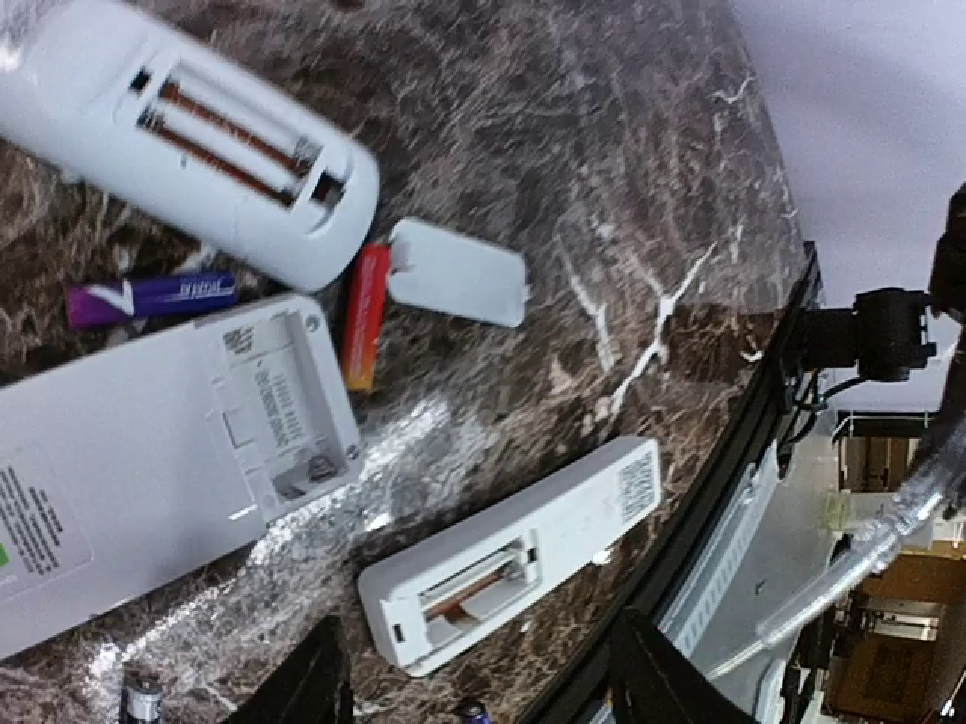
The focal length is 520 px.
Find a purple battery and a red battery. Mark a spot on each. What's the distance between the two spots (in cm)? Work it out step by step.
Purple battery: at (112, 302), depth: about 9.8 cm
Red battery: at (373, 264), depth: about 14.6 cm
Offset across the image: about 5.6 cm
Depth offset = 14.6 - 9.8 = 4.8 cm
Straight-line distance = sqrt(offset across the image^2 + depth offset^2) = sqrt(5.6^2 + 4.8^2) = 7.4 cm
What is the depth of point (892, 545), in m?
0.09
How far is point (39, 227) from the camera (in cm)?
9.2
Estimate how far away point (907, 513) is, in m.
0.09
